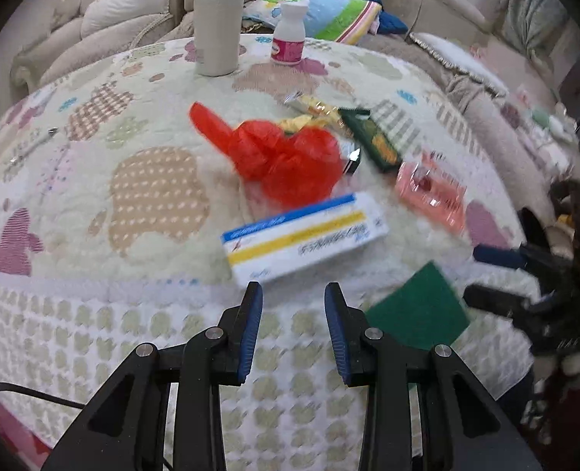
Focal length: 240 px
**More than 21 cm between the camera and the point at 342,316?**
no

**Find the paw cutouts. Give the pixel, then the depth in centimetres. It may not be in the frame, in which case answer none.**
none

**Find a crumpled red plastic bag. Give the pixel, then the depth in centimetres. It may not be in the frame, in which case answer none.**
284,156, 16.2 cm

**The point at 423,233 is how far from the camera?**
21.0 cm

